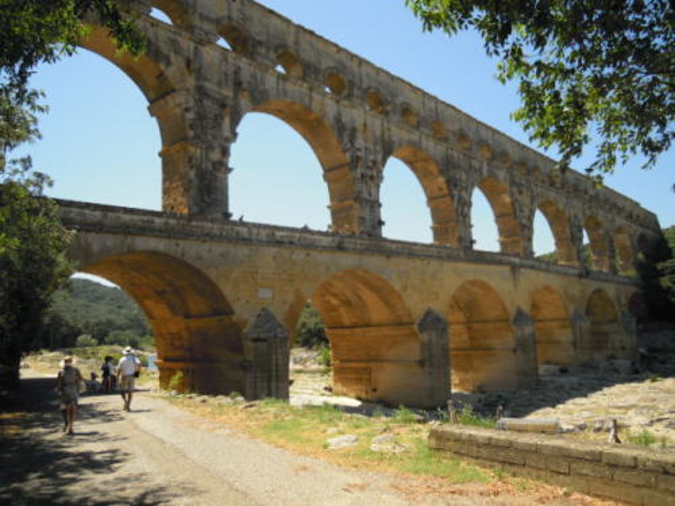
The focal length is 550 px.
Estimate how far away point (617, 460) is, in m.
5.685
